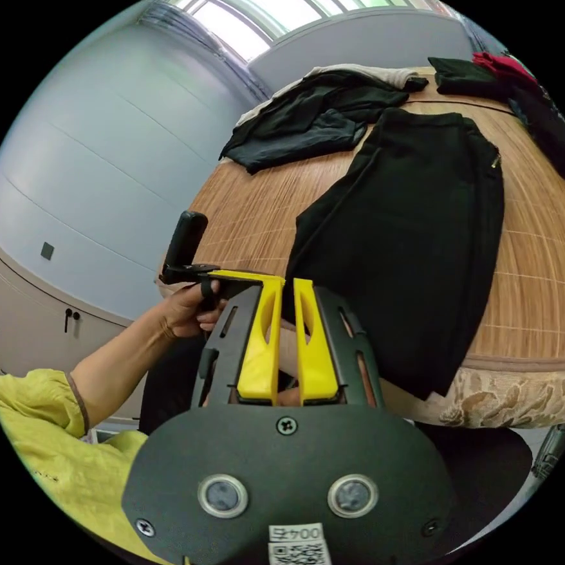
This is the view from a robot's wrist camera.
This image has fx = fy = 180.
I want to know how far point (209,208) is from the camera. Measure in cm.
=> 72.4
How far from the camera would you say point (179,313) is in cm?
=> 23.7
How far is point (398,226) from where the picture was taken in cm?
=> 19.9
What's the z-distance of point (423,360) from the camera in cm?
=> 13.1
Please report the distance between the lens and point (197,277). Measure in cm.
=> 23.9
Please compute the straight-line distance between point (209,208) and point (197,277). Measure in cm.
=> 61.3
